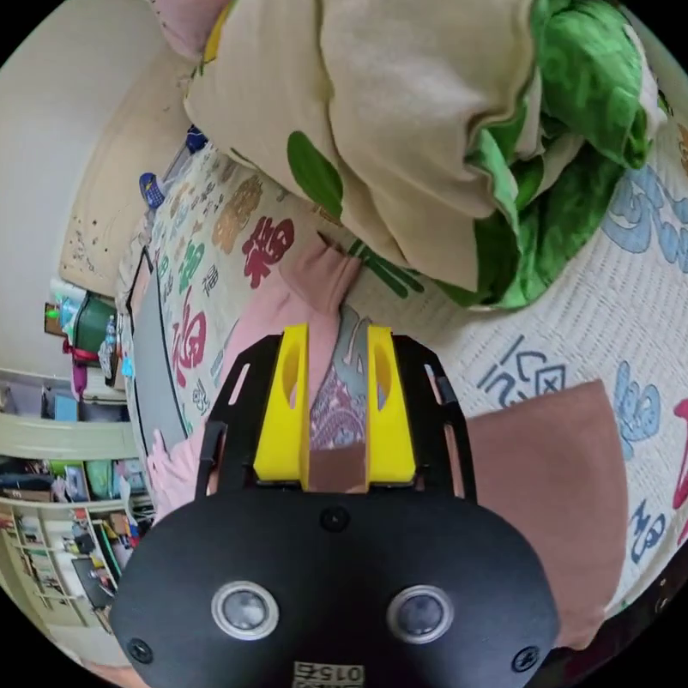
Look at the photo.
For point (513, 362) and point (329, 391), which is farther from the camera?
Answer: Point (329, 391)
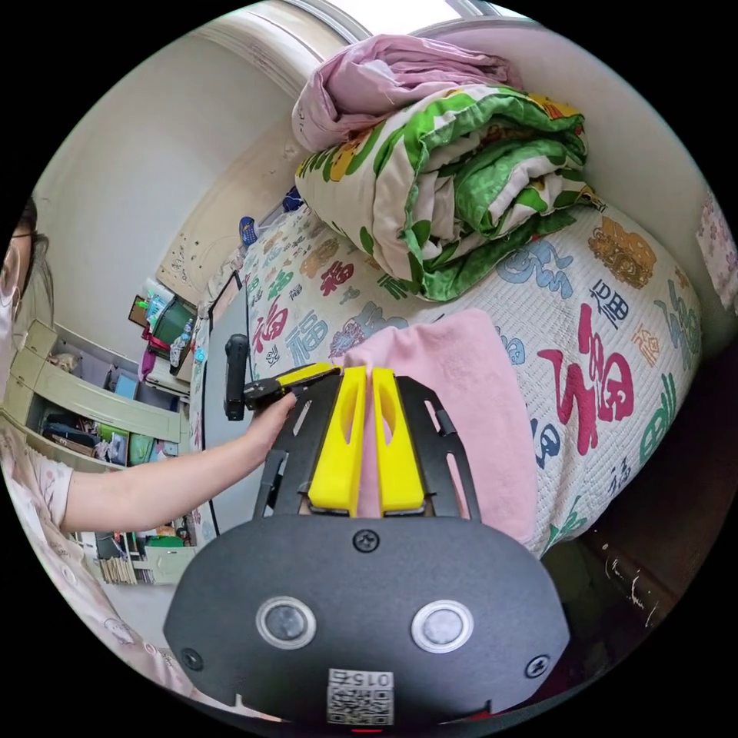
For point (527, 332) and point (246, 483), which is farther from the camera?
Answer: Point (246, 483)
